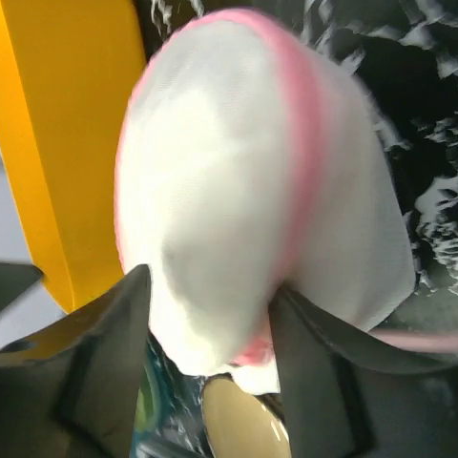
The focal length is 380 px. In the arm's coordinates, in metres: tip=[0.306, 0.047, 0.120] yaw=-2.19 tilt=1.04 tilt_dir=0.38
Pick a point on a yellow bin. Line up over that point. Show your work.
Yellow bin: pixel (60, 62)
Spot straight below the gripper: (207, 281)
Offset right in the image ≈ -0.216 m
Offset up in the image ≈ 0.090 m
Image right, in the arm's axes = (cos(yaw), sin(yaw)) = (cos(-2.19), sin(-2.19)) = (-0.580, -0.814)
Image up, in the arm's axes = (-sin(yaw), cos(yaw)) = (0.814, -0.580)
Move = offset right × image right + offset up × image up = -0.216 × (-0.580, -0.814) + 0.090 × (0.814, -0.580) = (0.199, 0.124) m
Target = tip + move = (0.306, 0.047) + (0.199, 0.124) = (0.505, 0.171) m
Length of the move = √(0.199² + 0.124²) = 0.234 m
Lined up to begin with (within 0.02 m)? 0.234 ≥ 0.02, so no
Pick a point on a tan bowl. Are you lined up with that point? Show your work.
Tan bowl: pixel (242, 428)
Spot straight below the gripper: (207, 281)
Offset right in the image ≈ -0.056 m (measured parallel to the ground, though from here the point appears right of the landing spot)
Offset up in the image ≈ -0.182 m
Image right, in the arm's axes = (cos(yaw), sin(yaw)) = (cos(-2.19), sin(-2.19)) = (-0.580, -0.814)
Image up, in the arm's axes = (-sin(yaw), cos(yaw)) = (0.814, -0.580)
Move = offset right × image right + offset up × image up = -0.056 × (-0.580, -0.814) + (-0.182) × (0.814, -0.580) = (-0.116, 0.151) m
Target = tip + move = (0.306, 0.047) + (-0.116, 0.151) = (0.190, 0.198) m
Length of the move = √((-0.116)² + 0.151²) = 0.190 m
Lined up (within 0.02 m)? 0.190 ≥ 0.02, so no
